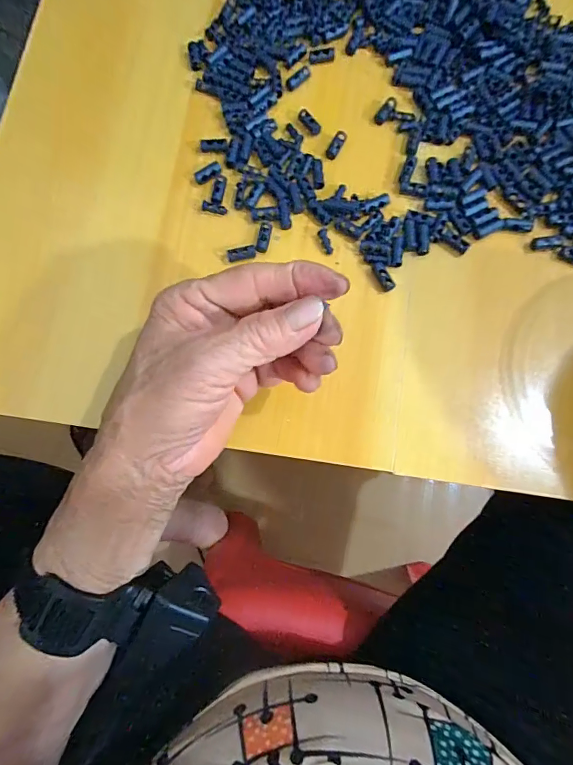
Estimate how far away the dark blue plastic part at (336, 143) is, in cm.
27.7
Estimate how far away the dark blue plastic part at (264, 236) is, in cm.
26.5
